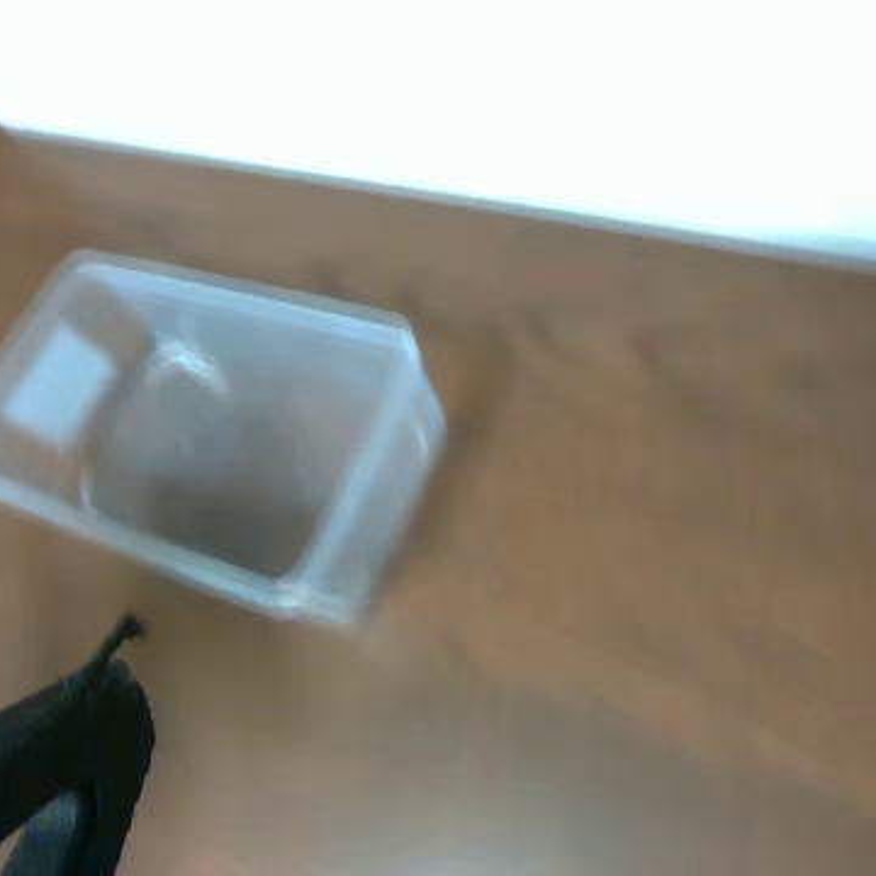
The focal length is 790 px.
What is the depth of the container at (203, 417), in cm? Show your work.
True size ≈ 32.2 cm
Edge pixels: (15, 328), (414, 503)
Size in the image = √((414 − 15)² + (503 − 328)²) = 436 px
Depth = focal length × true size / size in the image = 790 × 32.2 / 436 = 58.3 cm
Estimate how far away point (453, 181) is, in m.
0.654
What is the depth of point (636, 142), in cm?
53.2
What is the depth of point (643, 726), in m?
0.453
